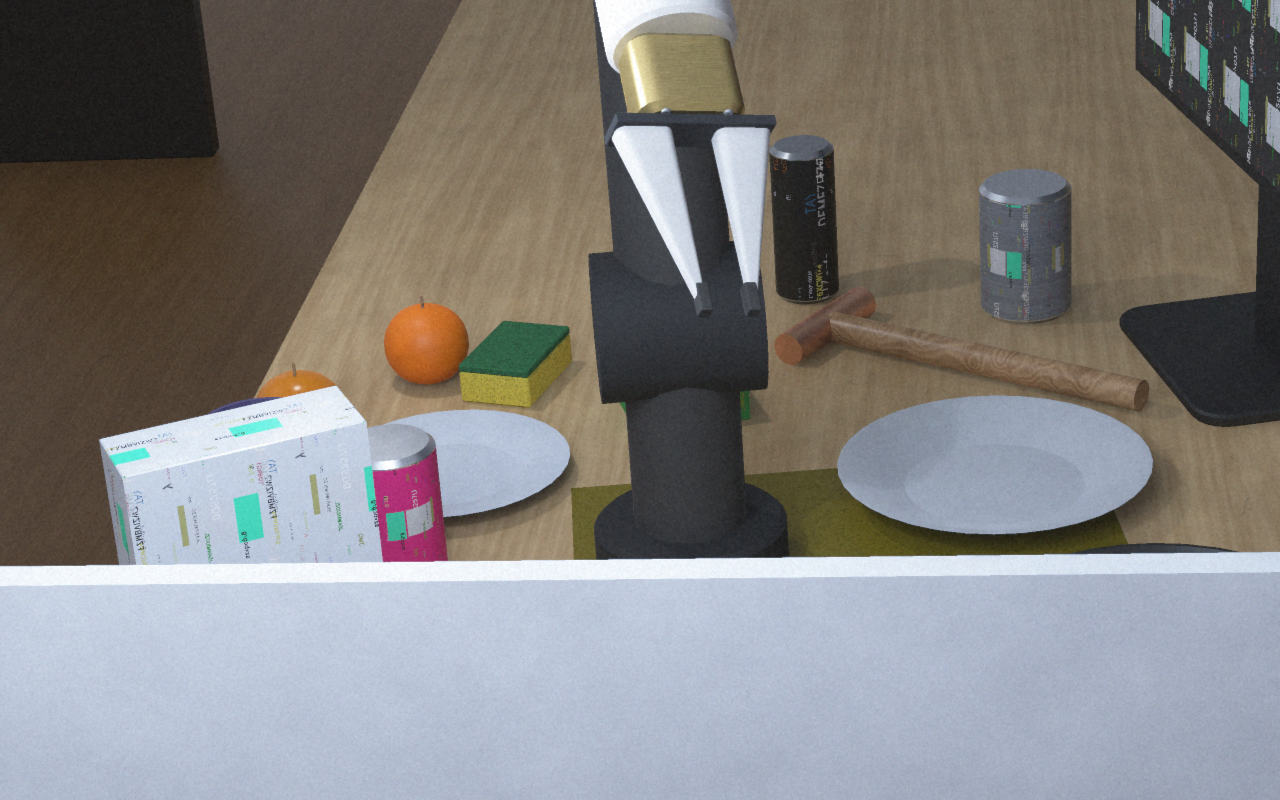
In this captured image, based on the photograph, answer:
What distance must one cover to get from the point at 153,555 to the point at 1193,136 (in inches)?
52.75

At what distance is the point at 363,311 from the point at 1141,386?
68.2 cm

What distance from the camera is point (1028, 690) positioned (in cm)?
136.8

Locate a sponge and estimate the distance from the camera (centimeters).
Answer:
(515,363), 221.8 centimeters

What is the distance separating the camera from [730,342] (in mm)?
1844

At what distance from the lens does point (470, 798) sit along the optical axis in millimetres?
1426

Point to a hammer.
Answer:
(951,353)

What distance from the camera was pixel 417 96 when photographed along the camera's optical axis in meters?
2.938

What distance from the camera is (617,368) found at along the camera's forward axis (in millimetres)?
1847

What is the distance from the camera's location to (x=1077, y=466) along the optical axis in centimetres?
205.2

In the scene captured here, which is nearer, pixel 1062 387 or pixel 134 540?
pixel 134 540

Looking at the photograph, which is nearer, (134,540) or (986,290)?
(134,540)

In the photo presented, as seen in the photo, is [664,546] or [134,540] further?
[664,546]

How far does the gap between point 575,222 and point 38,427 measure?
1719 mm

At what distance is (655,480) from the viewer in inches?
74.98

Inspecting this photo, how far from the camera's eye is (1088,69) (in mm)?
2876

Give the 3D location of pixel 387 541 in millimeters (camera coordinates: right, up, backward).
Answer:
(-168, -94, -1884)

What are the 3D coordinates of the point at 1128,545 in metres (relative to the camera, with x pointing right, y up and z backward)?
(0.320, -0.095, -1.852)

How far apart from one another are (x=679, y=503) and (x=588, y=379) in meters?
0.372
